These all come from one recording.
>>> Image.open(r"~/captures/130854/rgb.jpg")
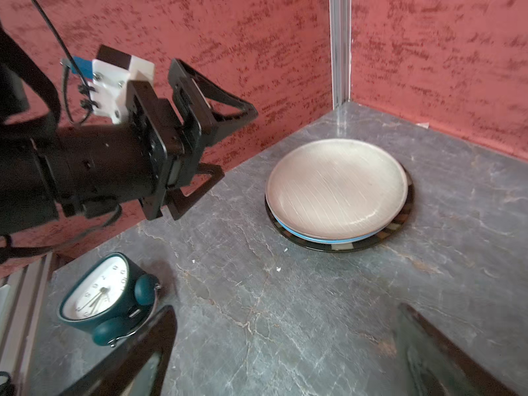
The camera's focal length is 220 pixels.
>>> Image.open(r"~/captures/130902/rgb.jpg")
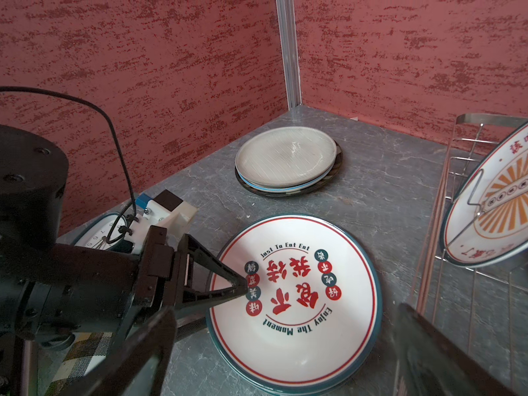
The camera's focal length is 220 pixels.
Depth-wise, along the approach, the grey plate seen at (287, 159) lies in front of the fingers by 379 mm.
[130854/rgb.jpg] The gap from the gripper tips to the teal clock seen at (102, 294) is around 298 mm.
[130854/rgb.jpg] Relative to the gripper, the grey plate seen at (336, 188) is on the right.
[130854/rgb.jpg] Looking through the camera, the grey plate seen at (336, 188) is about 357 mm away.
